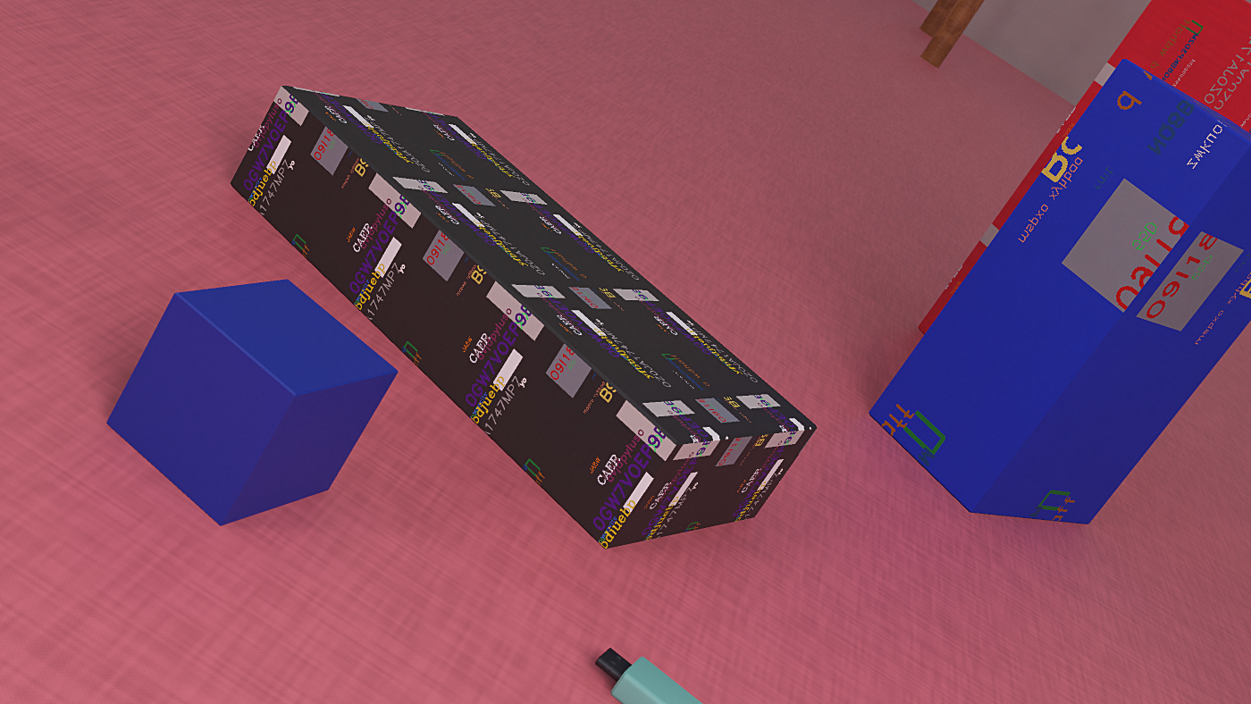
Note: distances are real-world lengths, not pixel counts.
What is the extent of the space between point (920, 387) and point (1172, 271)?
107 mm

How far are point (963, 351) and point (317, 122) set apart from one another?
11.01 inches

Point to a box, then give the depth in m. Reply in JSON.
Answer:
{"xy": [1086, 310], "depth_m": 0.608}

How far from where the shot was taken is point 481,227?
482mm

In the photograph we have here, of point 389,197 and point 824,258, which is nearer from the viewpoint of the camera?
point 389,197

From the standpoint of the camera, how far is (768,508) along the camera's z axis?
523mm

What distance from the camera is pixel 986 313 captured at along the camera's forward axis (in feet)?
2.09

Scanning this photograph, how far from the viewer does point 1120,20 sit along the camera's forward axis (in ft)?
9.17

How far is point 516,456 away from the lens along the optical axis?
450 mm

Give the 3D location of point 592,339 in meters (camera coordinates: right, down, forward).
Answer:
(-0.009, -0.003, 0.453)

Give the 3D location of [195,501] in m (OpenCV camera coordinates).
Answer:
(-0.091, 0.032, 0.349)

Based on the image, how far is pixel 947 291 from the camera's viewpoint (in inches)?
32.59

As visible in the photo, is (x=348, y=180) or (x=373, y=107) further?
(x=373, y=107)

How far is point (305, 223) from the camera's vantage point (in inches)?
19.26

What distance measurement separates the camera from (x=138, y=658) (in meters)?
0.30

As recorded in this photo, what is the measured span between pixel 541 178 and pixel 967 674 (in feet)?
0.98

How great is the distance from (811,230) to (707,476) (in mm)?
458

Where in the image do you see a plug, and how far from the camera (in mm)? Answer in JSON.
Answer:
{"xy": [642, 682], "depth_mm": 373}
